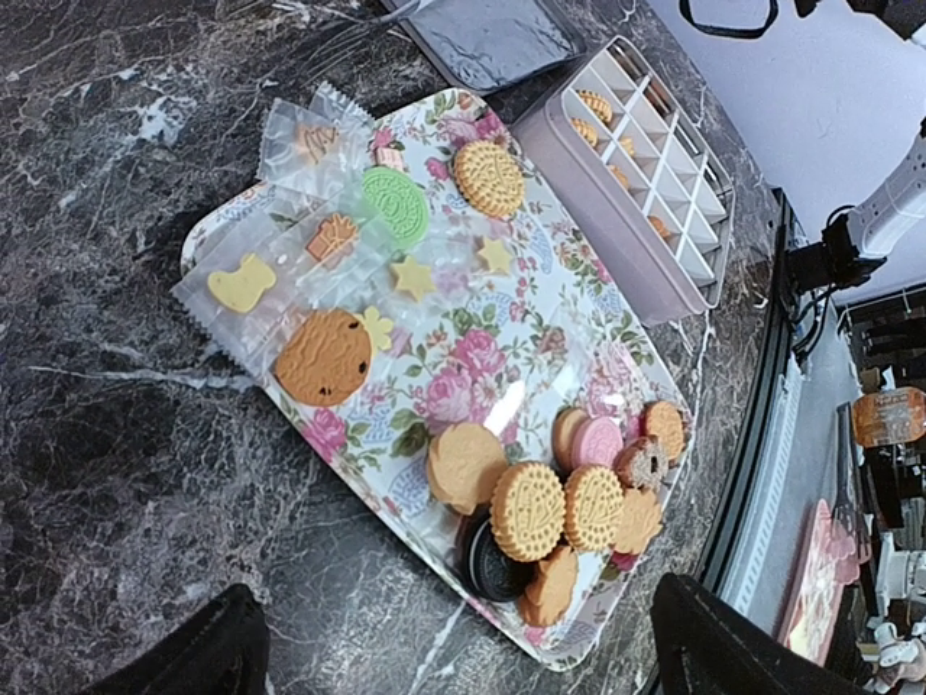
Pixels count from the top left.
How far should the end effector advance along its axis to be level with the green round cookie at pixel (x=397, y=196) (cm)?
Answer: 18.5 cm forward.
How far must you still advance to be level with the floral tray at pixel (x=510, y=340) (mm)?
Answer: Roughly 187 mm ahead of the tips.
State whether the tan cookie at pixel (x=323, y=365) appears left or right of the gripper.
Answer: Left for the tan cookie at pixel (x=323, y=365).
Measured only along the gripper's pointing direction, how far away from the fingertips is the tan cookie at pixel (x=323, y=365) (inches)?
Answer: 4.6 in from the fingertips.
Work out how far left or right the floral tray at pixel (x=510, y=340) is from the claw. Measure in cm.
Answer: Around 2.9 cm to the right.
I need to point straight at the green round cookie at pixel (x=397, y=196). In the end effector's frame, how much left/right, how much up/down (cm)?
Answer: Shift 3.0 cm to the left and 6.0 cm up.
